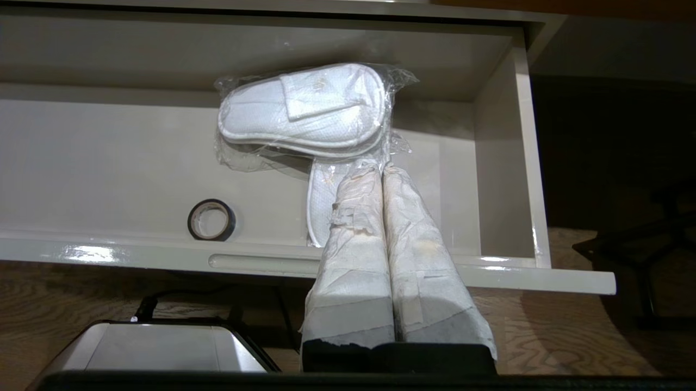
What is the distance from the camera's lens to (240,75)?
512mm

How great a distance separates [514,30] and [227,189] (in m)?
0.416

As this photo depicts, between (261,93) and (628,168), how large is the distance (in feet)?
3.138

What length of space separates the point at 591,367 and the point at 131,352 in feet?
3.140

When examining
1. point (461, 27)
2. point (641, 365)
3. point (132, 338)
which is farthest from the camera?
point (641, 365)

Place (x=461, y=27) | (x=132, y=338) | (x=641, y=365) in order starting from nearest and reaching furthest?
(x=461, y=27) < (x=132, y=338) < (x=641, y=365)

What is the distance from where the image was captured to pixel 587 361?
797mm

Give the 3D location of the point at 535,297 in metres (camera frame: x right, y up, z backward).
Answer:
(0.438, -0.235, -0.810)

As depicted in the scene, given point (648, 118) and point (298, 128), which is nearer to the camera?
point (298, 128)

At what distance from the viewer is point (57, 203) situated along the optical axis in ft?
1.588

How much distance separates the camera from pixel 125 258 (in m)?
0.337

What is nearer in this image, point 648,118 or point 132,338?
point 132,338

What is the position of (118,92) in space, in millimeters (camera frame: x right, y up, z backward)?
(-352, 161, -532)

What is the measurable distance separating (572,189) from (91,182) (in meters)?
1.017

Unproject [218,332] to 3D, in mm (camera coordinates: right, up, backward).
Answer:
(-212, -221, -571)

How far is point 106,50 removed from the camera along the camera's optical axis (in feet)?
1.574

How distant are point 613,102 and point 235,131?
1.015 meters

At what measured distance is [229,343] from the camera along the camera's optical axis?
56.7 centimetres

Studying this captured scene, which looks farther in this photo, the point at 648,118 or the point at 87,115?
the point at 648,118

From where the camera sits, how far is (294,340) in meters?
0.832

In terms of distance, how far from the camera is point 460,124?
504 mm

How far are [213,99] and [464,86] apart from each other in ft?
1.208

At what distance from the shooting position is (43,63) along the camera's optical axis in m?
0.512
